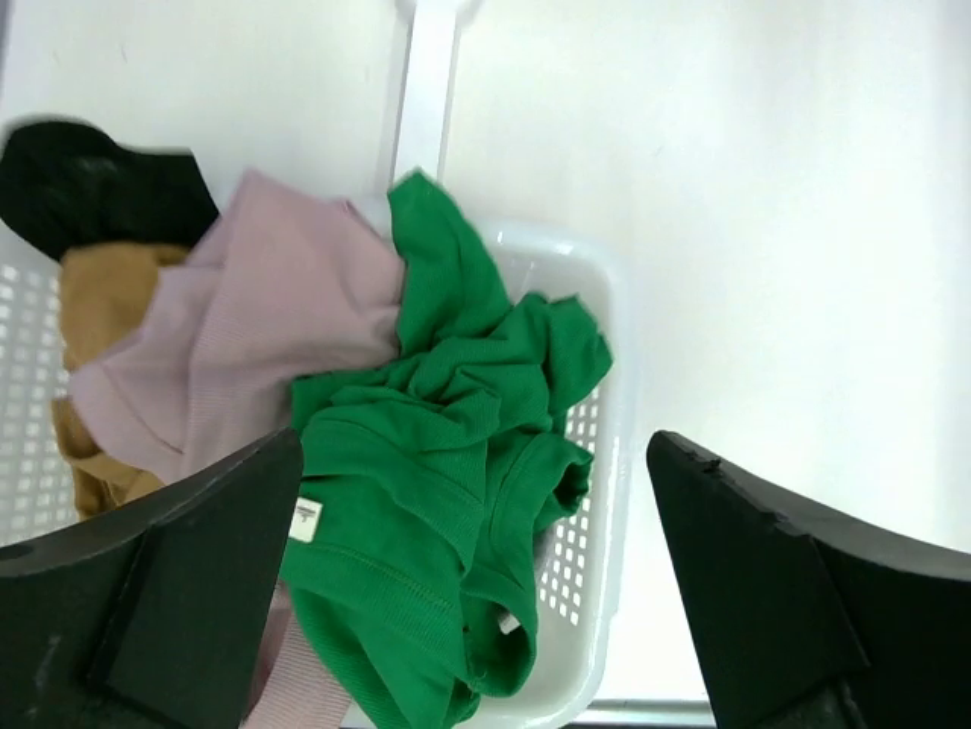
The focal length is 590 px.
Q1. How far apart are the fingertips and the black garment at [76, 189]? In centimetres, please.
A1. 27.4 cm

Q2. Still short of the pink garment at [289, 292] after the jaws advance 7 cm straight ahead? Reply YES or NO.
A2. YES

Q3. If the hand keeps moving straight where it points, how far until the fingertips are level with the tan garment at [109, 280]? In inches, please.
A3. 6.0 in

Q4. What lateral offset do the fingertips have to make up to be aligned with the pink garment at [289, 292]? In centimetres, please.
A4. left 8.7 cm

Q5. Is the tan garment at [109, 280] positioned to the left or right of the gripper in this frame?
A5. left

